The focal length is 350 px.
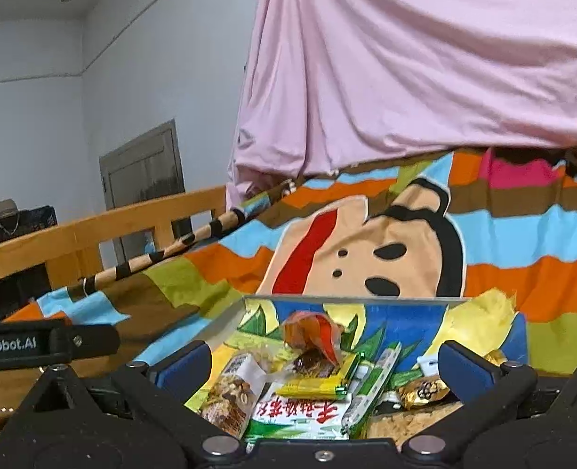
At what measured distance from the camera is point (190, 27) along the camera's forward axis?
136.5 centimetres

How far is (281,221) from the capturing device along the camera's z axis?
0.656m

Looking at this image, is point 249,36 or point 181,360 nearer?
point 181,360

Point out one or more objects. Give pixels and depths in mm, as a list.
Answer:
- colourful box (348, 297): 417 mm

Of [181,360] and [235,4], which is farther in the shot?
[235,4]

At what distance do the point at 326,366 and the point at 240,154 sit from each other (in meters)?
0.695

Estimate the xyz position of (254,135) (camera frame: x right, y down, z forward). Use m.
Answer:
(-0.090, -0.256, 0.890)

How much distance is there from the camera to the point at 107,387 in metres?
0.078

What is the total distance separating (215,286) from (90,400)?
454 mm

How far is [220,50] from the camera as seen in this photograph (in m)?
1.286

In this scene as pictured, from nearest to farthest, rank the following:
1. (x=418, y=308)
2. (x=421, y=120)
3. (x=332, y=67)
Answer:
(x=418, y=308)
(x=421, y=120)
(x=332, y=67)

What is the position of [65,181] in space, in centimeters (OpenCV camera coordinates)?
(-155.2, -38.4, 206.9)

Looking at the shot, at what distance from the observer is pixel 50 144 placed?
1.975m

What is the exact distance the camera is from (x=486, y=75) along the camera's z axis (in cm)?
52.4

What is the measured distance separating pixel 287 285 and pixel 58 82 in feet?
8.381

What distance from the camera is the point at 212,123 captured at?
4.560 feet

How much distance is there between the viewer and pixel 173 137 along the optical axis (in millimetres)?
1570

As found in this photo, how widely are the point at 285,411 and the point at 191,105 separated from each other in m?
1.451
